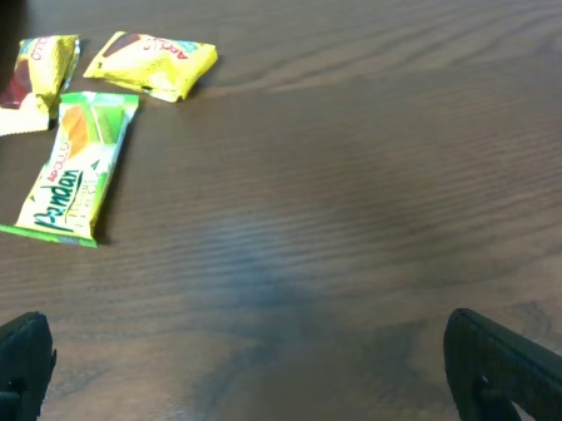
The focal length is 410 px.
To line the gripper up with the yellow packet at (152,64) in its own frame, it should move 0.07m left and 0.03m up.
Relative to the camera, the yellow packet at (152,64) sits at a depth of 0.29m.
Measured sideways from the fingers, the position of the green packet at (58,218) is 0.10m left.
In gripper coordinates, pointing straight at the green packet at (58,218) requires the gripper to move down.
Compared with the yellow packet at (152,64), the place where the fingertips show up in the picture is lower.
